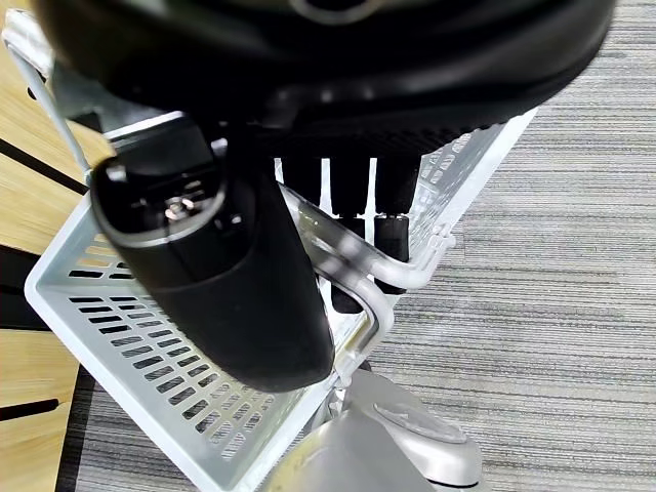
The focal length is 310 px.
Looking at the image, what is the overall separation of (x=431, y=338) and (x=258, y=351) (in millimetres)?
497

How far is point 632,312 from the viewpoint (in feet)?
1.623

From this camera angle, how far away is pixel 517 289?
521 mm

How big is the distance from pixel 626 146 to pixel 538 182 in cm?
18.4

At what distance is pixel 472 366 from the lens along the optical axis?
1.630 feet

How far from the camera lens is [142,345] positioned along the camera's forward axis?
0.997ft

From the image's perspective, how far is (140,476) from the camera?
19.71 inches

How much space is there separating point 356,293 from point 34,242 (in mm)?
487

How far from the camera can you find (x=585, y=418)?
463mm

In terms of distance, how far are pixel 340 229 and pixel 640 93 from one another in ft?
2.758

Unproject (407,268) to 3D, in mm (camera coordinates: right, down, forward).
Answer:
(28, 5, 109)

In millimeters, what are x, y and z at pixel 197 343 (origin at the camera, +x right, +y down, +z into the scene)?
(-28, 19, 67)

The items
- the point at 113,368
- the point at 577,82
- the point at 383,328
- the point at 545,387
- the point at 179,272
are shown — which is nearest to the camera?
the point at 179,272

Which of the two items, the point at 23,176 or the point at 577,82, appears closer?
the point at 23,176

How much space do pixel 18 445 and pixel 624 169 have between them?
3.433 ft

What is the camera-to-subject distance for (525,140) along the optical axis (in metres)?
0.593

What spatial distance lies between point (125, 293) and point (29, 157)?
0.231 m

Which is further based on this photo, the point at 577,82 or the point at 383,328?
the point at 577,82

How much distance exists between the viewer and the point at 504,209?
560mm

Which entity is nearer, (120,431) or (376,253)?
(376,253)

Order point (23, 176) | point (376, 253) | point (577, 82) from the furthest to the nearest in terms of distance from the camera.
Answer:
point (577, 82)
point (23, 176)
point (376, 253)

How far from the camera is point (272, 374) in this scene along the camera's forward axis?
7.9cm

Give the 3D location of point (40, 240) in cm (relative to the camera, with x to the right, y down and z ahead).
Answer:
(-37.8, -1.8, 40.6)
